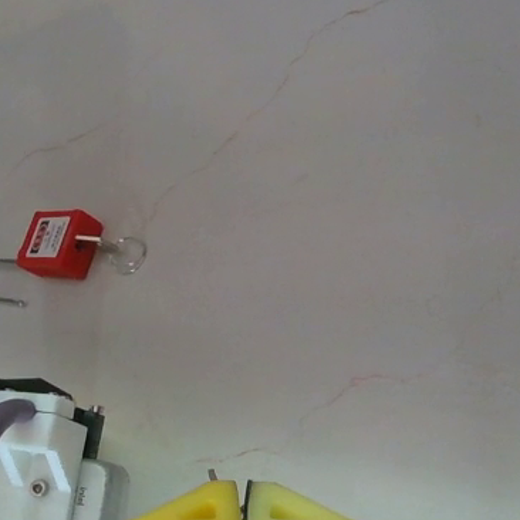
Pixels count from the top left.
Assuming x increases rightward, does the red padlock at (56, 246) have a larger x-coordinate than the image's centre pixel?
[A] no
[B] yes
A

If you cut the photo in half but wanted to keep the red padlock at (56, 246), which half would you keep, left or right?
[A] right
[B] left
B

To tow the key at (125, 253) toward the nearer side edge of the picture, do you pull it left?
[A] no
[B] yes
B

